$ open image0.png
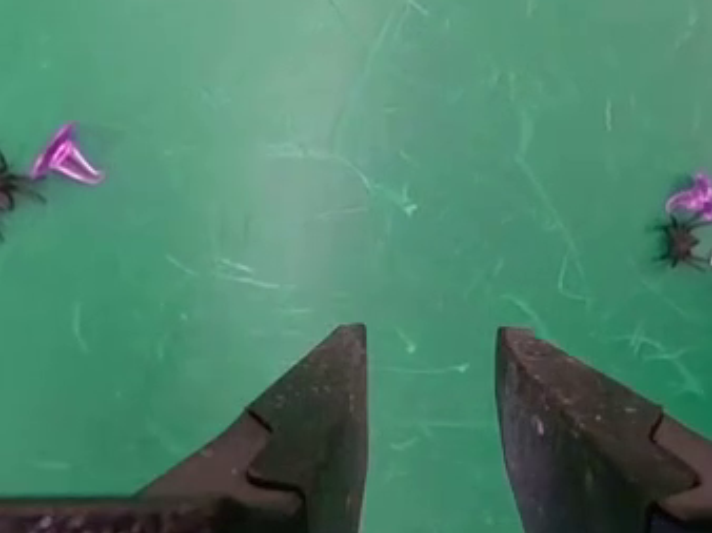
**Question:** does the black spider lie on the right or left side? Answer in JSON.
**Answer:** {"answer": "right"}

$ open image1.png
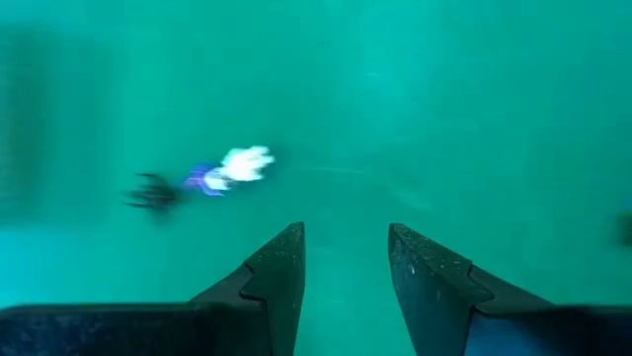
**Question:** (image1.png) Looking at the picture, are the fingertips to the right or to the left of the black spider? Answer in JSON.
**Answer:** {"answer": "right"}

